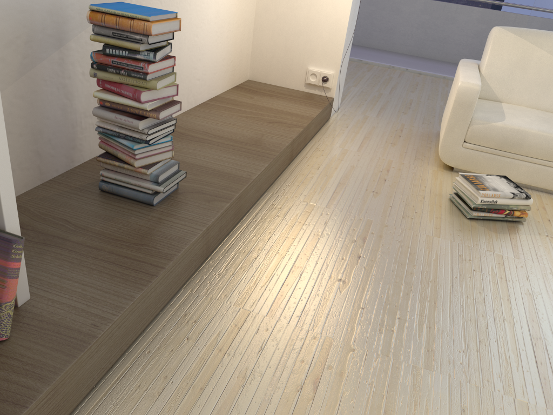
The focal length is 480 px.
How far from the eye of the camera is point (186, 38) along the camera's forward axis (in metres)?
2.71

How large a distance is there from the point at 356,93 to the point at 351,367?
350 centimetres

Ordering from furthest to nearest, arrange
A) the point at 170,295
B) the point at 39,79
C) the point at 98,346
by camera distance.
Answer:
the point at 39,79 > the point at 170,295 > the point at 98,346

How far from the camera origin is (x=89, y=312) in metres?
1.31

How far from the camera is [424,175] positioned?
2951mm

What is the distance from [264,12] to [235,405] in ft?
9.91

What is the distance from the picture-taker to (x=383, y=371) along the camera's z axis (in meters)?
1.48

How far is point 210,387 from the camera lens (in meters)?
1.34

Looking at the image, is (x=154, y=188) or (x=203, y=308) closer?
(x=203, y=308)

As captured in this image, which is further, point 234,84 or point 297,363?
point 234,84

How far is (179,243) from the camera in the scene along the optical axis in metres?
1.66

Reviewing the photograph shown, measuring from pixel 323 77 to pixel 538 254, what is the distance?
79.6 inches

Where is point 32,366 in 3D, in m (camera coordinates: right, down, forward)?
(-0.58, 0.37, 1.13)

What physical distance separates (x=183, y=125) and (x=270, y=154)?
1.86 feet

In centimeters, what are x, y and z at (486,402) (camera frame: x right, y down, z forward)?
(63, 58, 142)

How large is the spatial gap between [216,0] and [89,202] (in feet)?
5.61

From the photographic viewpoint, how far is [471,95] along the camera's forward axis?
9.30ft

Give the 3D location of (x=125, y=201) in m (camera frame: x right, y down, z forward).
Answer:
(-0.59, -0.02, 1.87)

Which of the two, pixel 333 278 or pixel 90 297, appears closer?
pixel 90 297

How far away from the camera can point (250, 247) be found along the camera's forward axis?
1998 mm

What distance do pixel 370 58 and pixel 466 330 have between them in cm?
508

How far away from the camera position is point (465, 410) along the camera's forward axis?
4.55ft

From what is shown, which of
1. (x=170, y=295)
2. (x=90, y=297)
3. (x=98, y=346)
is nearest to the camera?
(x=98, y=346)
